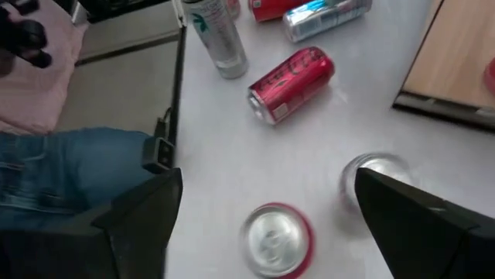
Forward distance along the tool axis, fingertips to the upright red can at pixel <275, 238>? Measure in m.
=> 0.071 meters from the fingertips.
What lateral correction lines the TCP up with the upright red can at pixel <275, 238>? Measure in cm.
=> 1.3 centimeters right to line up with the upright red can at pixel <275, 238>.
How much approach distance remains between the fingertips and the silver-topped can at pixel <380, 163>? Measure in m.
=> Approximately 0.097 meters.
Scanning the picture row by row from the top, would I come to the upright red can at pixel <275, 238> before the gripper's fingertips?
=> No.
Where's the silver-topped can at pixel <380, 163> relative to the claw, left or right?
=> It's right for the silver-topped can at pixel <380, 163>.
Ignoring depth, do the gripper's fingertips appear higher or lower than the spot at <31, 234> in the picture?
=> The gripper's fingertips are higher in the picture.
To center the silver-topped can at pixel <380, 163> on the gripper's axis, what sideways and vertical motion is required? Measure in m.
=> The alignment correction needed for the silver-topped can at pixel <380, 163> in the gripper frame is 0.104 meters right and 0.039 meters down.
